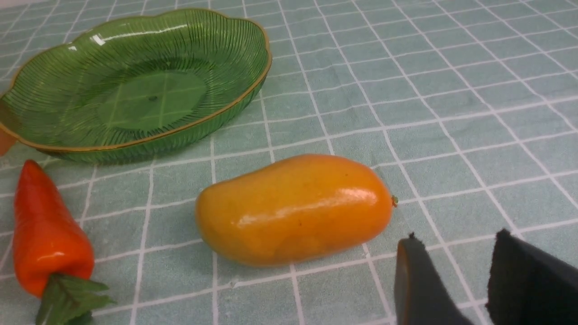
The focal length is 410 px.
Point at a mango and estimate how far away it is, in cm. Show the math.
Position in the image: (290, 213)
Opposite edges: (203, 239), (383, 183)
Apparent span = √((383 − 203)² + (239 − 183)²) = 189 px
Actual span ≈ 11.1 cm
Distance = focal length × actual span / apparent span = 410 × 11.1 / 189 = 24.1 cm
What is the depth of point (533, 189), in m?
0.279
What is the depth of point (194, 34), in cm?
46.8
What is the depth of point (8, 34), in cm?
59.8
